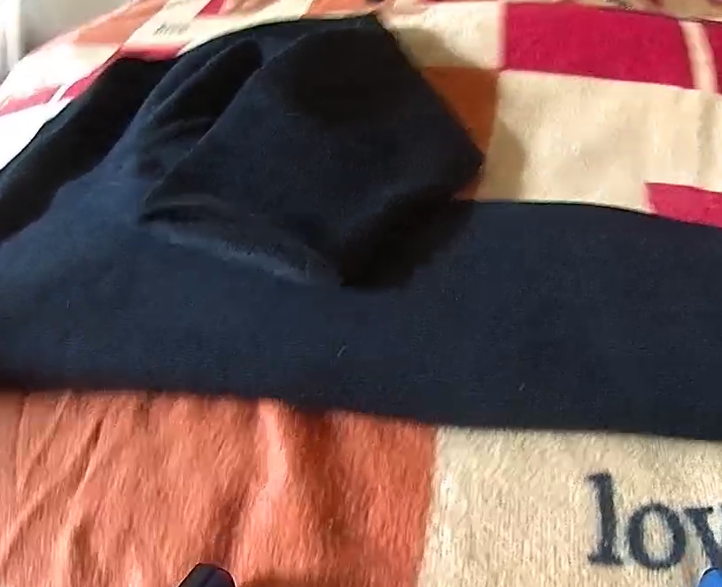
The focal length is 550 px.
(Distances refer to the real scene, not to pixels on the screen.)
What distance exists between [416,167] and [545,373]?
11.6 cm

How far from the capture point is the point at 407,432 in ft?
0.451

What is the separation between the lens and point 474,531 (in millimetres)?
112

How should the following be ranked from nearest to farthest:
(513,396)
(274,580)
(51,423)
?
(274,580) < (513,396) < (51,423)

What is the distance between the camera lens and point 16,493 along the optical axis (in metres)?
0.140

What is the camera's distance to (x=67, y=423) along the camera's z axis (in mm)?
161

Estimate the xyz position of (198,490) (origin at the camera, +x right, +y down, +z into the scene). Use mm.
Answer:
(-44, 49, 132)

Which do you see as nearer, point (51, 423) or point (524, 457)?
point (524, 457)

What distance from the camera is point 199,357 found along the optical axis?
164mm

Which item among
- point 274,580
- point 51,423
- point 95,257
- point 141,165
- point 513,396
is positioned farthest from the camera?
point 141,165

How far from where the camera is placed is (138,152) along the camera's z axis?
26.4cm

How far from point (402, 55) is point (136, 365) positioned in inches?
8.43

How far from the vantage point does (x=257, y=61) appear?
28.0cm

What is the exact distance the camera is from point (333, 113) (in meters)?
0.239

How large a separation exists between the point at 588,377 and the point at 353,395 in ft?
0.208

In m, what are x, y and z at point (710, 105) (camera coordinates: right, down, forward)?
(0.204, -0.130, 0.276)

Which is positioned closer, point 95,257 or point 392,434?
point 392,434

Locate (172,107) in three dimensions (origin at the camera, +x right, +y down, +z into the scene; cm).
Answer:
(-10.3, -10.3, 27.3)

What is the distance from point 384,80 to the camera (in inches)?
10.55

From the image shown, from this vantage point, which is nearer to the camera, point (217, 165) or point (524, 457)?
point (524, 457)

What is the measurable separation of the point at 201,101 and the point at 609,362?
24.2cm

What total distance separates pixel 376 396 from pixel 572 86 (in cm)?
25.5

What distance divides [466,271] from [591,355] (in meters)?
0.051
